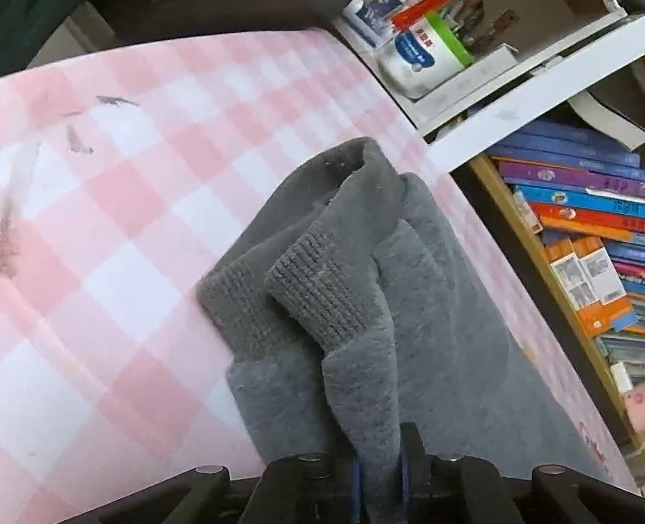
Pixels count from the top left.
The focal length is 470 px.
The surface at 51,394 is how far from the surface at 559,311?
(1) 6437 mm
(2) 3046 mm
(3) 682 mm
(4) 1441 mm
3
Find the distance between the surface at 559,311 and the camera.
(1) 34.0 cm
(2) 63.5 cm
2
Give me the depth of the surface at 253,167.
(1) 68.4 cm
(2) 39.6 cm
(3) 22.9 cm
3
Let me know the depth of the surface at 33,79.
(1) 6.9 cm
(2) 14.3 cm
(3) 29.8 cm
2
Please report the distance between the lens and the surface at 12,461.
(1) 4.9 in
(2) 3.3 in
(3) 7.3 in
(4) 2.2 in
2
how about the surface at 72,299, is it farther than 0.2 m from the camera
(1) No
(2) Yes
1
